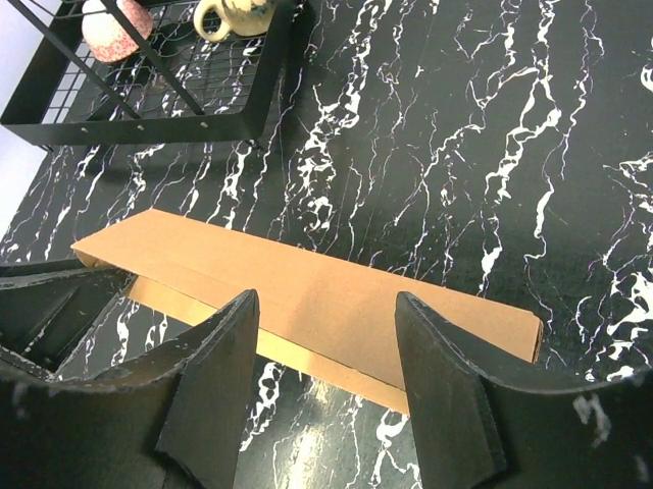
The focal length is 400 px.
Query: What's the approach-axis offset to the cardboard seen at (328, 308) from the fingertips?
Result: 24 mm
